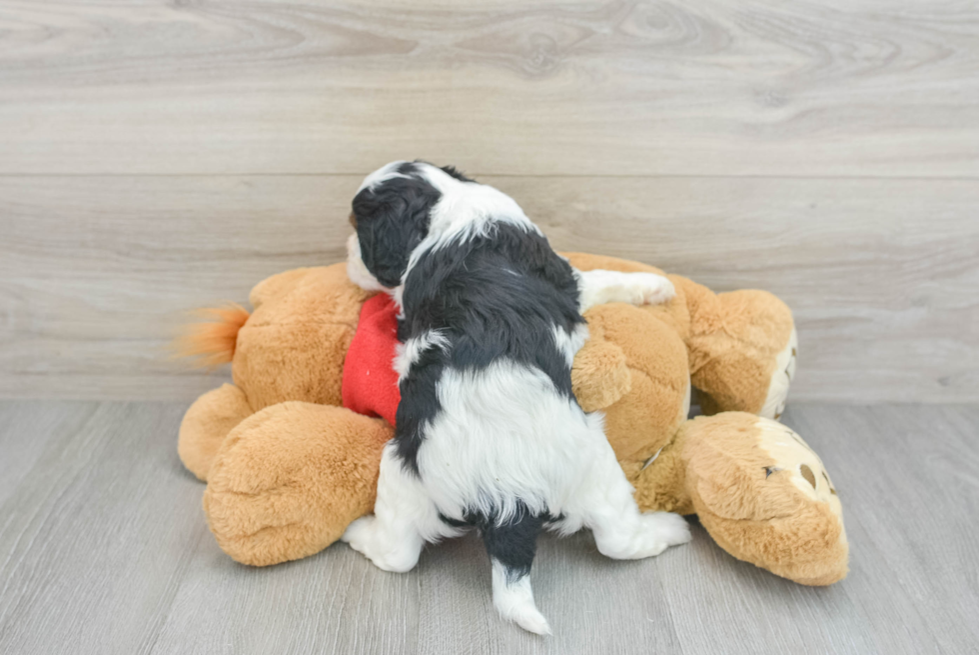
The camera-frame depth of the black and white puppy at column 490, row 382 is five hundred two millimetres.
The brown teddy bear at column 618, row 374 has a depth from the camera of five hundred thirty-six millimetres.
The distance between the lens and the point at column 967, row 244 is six hundred ninety-six millimetres.
